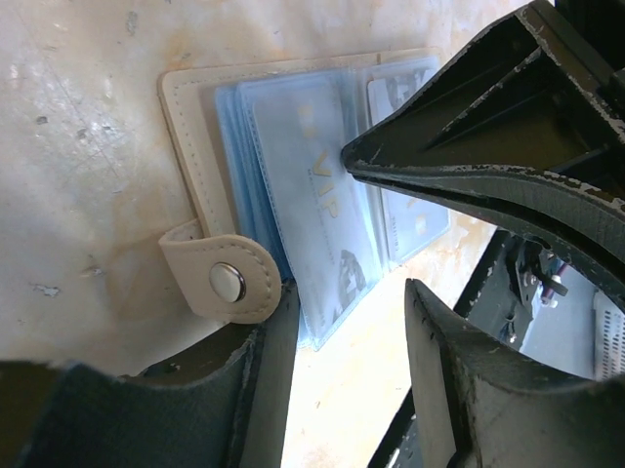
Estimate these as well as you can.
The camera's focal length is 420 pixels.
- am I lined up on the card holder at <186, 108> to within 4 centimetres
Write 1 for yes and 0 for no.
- 0
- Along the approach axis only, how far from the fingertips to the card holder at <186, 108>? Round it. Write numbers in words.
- Three centimetres
